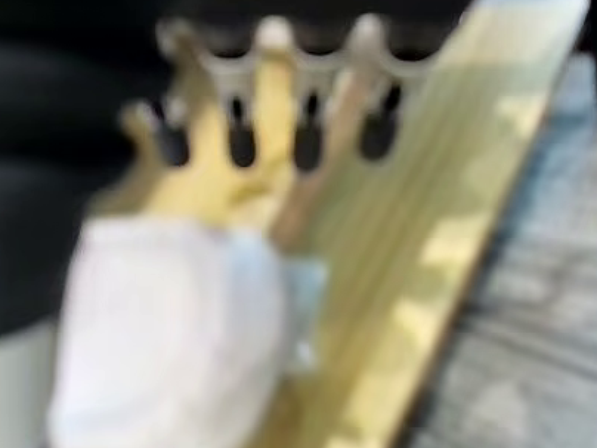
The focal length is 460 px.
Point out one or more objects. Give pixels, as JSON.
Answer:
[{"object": "wooden shelf", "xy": [427, 231]}]

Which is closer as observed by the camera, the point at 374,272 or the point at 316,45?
the point at 316,45

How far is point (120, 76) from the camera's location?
0.212 ft

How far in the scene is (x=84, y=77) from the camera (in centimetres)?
6.2

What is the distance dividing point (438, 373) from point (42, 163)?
0.430m

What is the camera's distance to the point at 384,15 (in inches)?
3.79

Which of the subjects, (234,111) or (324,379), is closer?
(234,111)

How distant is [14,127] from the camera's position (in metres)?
0.060

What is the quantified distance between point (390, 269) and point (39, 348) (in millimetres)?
309

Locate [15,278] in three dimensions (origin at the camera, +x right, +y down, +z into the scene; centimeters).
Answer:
(-4.6, 0.9, 7.5)

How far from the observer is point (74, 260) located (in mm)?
85

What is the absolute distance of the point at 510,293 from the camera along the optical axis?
43.8cm

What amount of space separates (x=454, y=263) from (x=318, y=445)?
6.51 inches

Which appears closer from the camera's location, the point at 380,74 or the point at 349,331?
the point at 380,74

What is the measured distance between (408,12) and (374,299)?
0.957 ft

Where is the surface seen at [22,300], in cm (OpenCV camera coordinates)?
(-4.7, 1.3, 7.8)

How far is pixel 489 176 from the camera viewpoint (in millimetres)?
367

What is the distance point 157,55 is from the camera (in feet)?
0.227
